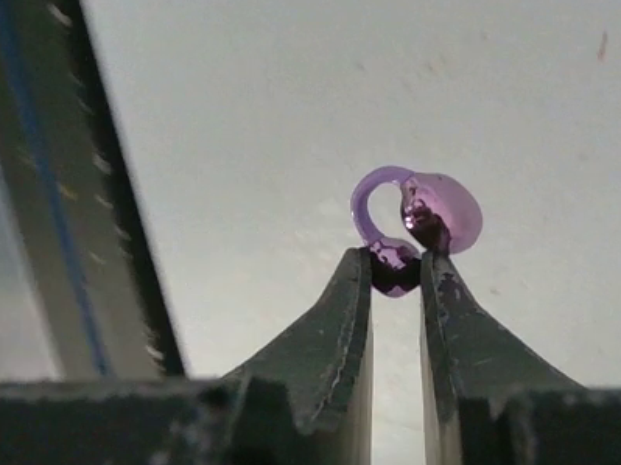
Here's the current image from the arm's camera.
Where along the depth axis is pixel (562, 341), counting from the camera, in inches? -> 7.9 in.
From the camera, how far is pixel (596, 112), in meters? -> 0.171 m.
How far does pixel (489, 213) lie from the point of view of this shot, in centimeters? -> 20.4 cm.
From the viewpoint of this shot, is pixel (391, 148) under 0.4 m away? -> Yep.
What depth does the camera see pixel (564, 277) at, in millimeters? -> 193 mm.
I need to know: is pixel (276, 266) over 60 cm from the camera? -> Nope.
